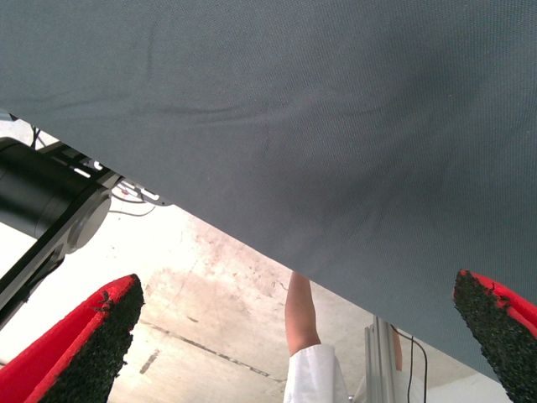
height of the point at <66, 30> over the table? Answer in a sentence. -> It's 0.0 centimetres up.
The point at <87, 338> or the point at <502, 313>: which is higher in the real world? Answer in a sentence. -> It's the point at <87, 338>.
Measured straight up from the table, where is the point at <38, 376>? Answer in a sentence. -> It's 14.9 centimetres up.
